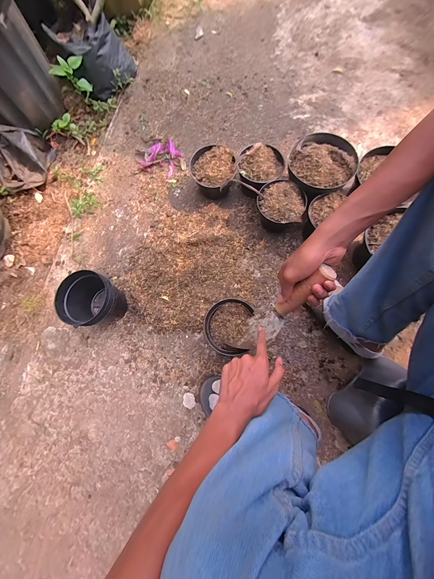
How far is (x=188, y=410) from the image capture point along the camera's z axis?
1.870ft

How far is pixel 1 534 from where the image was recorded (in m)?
0.534

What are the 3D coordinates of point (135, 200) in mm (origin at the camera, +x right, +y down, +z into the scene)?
(-271, -300, 732)

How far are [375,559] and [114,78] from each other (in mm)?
1229

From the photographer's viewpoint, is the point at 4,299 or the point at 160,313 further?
the point at 4,299

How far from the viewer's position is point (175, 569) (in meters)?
0.149

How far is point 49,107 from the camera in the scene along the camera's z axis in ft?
2.457

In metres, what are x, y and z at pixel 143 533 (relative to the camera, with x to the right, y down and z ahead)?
(-0.062, 0.206, 0.192)

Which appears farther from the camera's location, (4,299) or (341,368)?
(4,299)

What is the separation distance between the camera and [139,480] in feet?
1.794

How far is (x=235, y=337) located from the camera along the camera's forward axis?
502 mm

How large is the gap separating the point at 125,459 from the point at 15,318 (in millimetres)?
502

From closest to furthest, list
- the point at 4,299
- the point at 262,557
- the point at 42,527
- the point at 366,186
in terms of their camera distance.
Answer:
the point at 262,557, the point at 366,186, the point at 42,527, the point at 4,299

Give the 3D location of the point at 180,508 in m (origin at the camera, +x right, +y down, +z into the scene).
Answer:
(-0.033, 0.197, 0.204)

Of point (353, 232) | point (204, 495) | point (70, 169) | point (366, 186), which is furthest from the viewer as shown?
point (70, 169)

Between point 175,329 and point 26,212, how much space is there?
63.5cm

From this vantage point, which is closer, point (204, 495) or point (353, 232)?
point (204, 495)

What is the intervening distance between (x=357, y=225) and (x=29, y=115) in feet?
3.304

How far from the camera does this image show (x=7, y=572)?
0.531 metres

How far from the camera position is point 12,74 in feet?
2.039

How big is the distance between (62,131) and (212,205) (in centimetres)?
63.4

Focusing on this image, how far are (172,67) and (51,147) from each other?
1.848ft

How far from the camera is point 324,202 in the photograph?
0.585 meters
